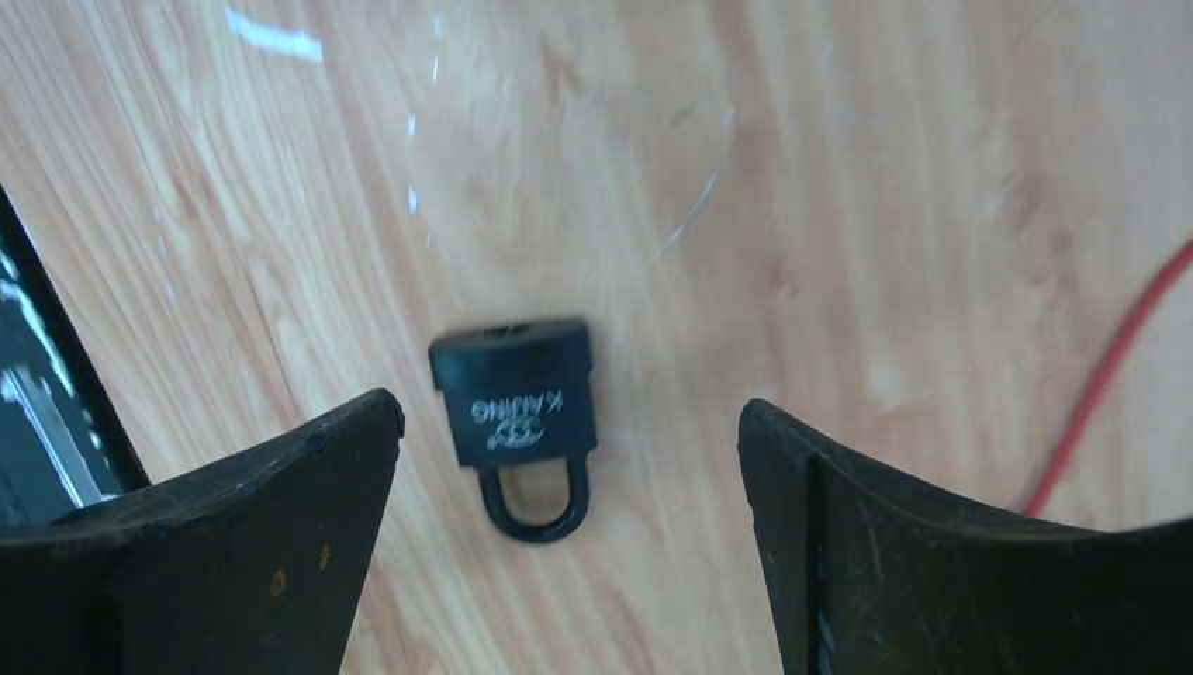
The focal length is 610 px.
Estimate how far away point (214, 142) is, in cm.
21.5
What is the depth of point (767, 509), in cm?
12.4
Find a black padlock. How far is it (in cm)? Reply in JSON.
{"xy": [511, 369], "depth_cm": 20.7}
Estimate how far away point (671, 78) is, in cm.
21.7
